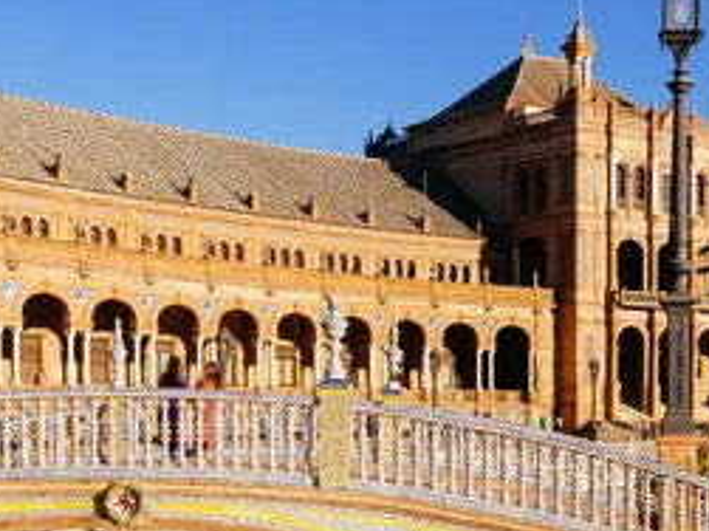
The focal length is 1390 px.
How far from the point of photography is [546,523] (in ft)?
48.0

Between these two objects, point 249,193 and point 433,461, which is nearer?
point 433,461

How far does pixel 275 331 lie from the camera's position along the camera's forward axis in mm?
60571

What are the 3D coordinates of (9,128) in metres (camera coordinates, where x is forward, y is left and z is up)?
(59.13, 14.78, 5.88)

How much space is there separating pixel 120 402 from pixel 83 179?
1745 inches

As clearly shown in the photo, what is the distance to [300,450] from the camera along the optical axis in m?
15.2

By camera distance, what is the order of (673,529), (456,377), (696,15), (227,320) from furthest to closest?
1. (456,377)
2. (227,320)
3. (696,15)
4. (673,529)

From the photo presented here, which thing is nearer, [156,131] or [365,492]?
[365,492]

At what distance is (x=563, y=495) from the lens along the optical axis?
49.0 feet

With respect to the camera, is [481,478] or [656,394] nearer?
[481,478]

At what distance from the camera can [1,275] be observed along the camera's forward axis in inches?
1859

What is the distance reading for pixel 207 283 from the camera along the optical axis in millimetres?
56426

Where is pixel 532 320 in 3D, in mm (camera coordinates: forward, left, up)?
(72269, -9117, -2830)

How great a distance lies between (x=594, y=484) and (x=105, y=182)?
154 ft

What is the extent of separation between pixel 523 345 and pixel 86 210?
27.1 m

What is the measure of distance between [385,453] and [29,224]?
42.7 meters

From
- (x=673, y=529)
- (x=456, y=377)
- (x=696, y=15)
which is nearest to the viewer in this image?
(x=673, y=529)

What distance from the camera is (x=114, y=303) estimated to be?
5412 cm

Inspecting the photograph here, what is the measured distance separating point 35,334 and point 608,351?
1287 inches

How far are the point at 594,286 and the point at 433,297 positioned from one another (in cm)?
1084

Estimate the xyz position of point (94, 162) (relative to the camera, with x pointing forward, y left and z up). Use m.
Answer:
(60.97, 11.46, 4.55)

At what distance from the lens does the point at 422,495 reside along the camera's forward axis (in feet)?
48.7

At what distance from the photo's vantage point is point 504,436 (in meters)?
15.0
